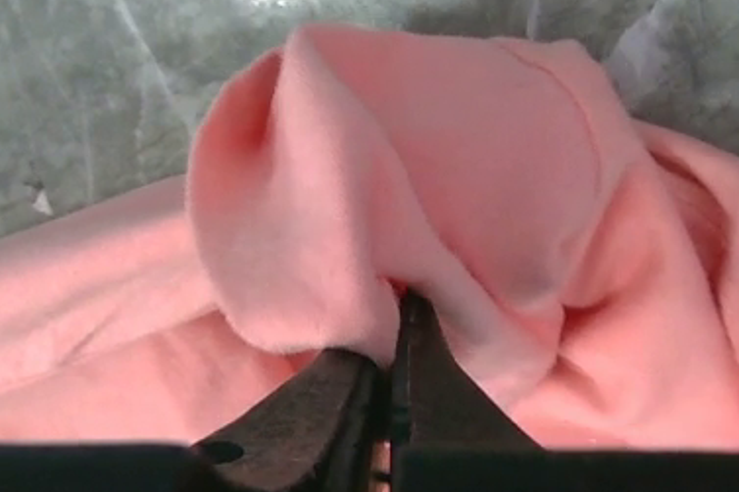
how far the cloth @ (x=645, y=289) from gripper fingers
Around 0.07 m.
